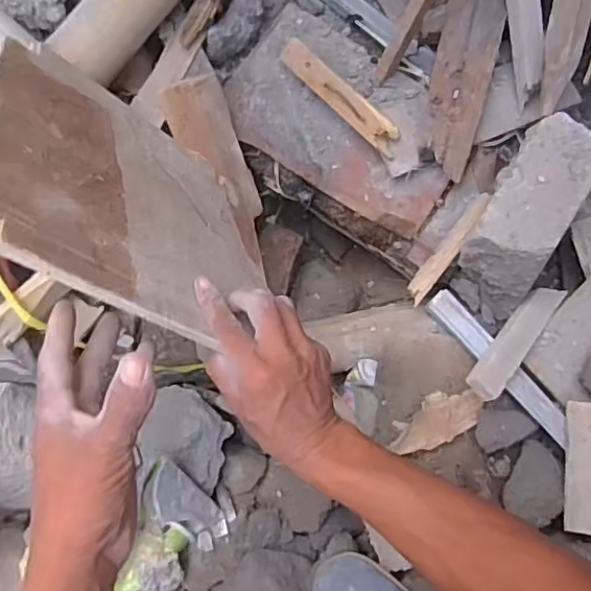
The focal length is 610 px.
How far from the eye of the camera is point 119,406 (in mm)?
355

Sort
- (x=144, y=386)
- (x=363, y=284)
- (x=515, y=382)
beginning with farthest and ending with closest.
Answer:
(x=363, y=284)
(x=515, y=382)
(x=144, y=386)

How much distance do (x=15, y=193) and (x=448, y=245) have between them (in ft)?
1.404

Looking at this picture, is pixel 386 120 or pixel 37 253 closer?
pixel 37 253

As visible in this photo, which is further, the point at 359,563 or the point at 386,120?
the point at 386,120

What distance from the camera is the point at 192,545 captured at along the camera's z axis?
638mm

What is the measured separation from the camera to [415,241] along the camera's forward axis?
2.196ft

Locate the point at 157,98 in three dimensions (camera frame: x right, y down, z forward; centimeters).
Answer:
(-15.2, -22.0, 66.1)

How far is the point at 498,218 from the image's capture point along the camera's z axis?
57.5cm

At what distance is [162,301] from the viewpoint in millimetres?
430

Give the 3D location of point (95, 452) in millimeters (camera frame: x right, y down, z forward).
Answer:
(-108, 84, 348)

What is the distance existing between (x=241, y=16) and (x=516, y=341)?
482 mm

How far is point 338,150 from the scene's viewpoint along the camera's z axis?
682 millimetres

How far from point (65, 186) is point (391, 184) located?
375 millimetres

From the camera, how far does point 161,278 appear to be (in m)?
0.444

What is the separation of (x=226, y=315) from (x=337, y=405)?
0.807ft

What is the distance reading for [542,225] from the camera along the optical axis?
55.2cm

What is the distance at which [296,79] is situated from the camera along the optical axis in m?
0.688

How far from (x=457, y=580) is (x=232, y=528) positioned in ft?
0.975

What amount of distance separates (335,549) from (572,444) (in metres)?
0.265

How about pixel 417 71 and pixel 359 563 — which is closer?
pixel 359 563

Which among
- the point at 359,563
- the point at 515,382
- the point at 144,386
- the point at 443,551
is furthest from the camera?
the point at 515,382

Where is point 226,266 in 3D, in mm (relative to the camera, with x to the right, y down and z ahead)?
(-59, -27, 530)
